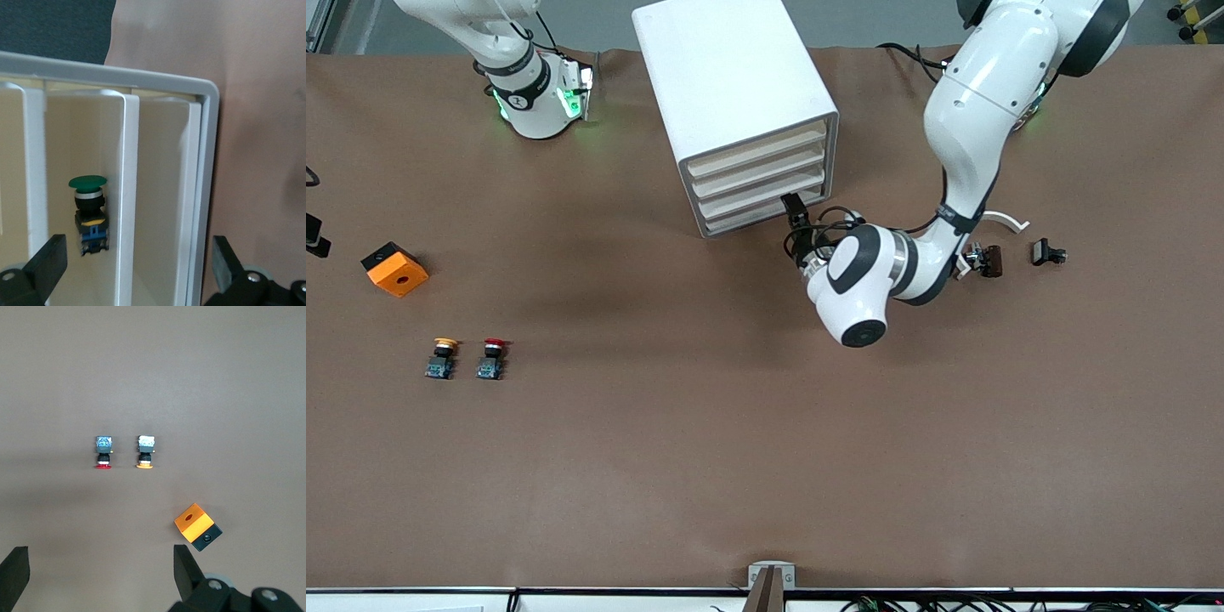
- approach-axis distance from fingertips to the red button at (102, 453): 0.429 metres
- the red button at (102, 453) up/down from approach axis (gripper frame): Up 0.026 metres
